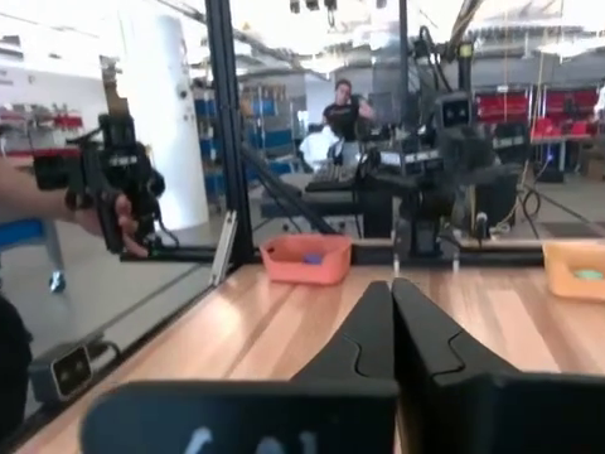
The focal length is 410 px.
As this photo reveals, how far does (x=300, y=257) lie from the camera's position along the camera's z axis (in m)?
0.79

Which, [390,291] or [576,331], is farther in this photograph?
[576,331]

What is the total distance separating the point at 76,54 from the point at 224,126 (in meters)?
4.64

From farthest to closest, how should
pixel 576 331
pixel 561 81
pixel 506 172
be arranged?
pixel 561 81 > pixel 506 172 > pixel 576 331

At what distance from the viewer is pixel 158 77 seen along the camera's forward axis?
3712 millimetres

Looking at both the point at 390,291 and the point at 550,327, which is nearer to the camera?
the point at 390,291

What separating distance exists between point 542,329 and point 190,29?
3.95m

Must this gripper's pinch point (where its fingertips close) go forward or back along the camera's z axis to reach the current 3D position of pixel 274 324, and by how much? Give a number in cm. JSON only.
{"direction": "forward", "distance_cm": 46.8}

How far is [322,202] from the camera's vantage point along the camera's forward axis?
1.19 metres

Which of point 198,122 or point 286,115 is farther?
point 286,115

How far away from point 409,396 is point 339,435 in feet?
0.15

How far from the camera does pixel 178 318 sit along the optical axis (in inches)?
24.42

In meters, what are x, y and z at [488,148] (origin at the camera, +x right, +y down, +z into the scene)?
(0.250, -0.106, 0.532)

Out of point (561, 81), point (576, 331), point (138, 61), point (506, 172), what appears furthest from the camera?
point (561, 81)

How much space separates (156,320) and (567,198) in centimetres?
520.9

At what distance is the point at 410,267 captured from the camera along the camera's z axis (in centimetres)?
74.5

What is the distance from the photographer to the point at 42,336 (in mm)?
2311

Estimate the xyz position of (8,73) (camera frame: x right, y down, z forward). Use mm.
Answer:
(-2766, -1450, 4199)

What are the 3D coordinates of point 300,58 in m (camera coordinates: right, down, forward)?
(-0.006, -1.778, 4.391)

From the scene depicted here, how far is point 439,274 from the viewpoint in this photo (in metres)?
0.71

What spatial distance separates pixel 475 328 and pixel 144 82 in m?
3.82

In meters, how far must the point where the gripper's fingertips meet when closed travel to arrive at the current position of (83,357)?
0.44

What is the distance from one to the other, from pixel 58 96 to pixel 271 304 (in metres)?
4.82

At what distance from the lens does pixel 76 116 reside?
4652 mm

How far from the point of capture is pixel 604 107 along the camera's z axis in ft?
13.35

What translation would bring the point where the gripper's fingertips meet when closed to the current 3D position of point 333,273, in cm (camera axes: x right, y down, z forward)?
(3.2, 5.8, 58.1)

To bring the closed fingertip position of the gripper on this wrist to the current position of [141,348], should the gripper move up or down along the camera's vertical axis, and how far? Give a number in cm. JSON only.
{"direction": "down", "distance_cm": 13.4}
